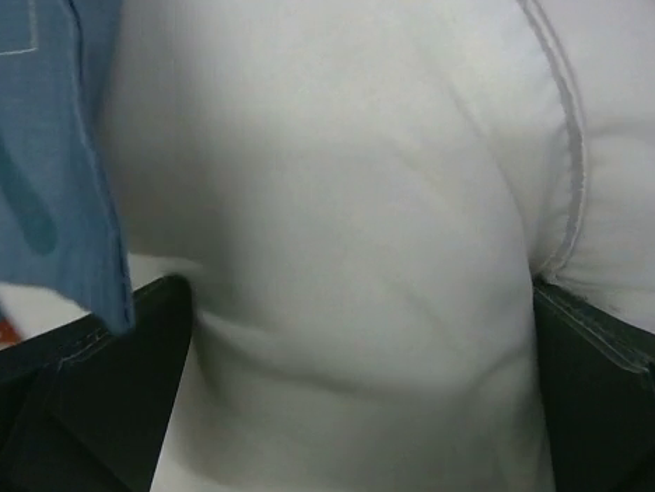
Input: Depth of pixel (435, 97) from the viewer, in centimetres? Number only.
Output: 11.7
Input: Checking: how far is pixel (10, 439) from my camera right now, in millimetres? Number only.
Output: 76
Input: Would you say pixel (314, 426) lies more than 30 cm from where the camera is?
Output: nope
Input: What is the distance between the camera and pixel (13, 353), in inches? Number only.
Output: 3.7
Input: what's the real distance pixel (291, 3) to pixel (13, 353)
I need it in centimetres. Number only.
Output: 8.8
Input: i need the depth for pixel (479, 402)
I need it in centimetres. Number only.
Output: 13.2
